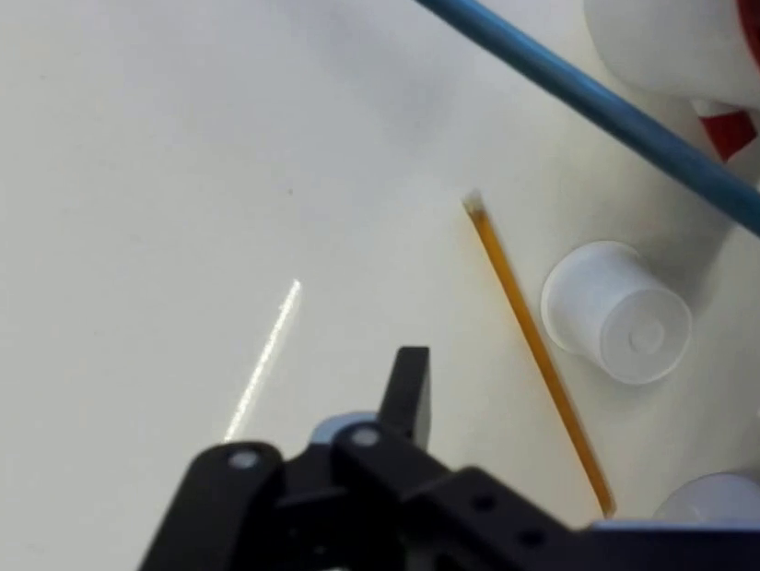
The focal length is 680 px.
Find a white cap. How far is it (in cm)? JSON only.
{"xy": [613, 313], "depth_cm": 23.8}
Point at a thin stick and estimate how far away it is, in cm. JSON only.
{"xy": [474, 207], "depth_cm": 26.1}
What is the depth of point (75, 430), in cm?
25.2
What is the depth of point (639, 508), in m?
0.33
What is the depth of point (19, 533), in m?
0.26
